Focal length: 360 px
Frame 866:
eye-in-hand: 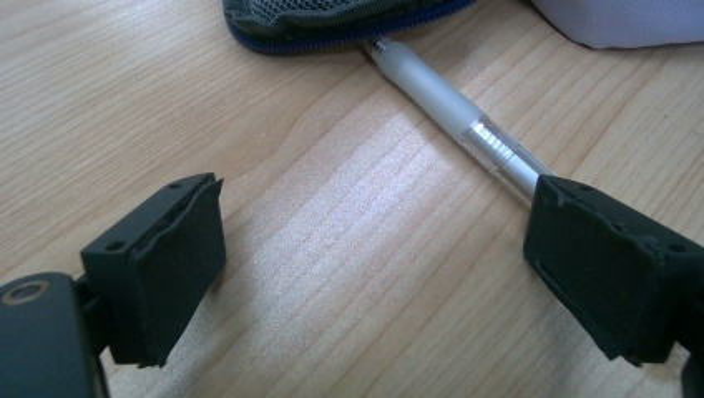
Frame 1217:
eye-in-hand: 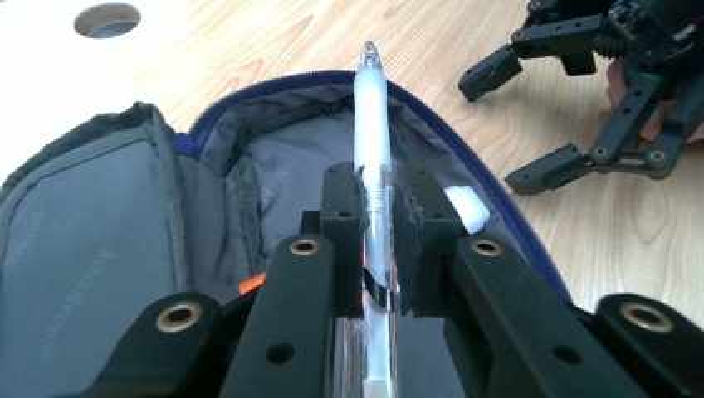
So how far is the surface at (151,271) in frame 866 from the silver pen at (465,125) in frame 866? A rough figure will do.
9cm

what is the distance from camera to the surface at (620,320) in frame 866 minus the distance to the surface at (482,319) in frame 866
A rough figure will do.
-3cm

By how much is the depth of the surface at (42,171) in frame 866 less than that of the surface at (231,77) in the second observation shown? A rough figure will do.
15cm

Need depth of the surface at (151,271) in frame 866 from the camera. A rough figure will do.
6cm

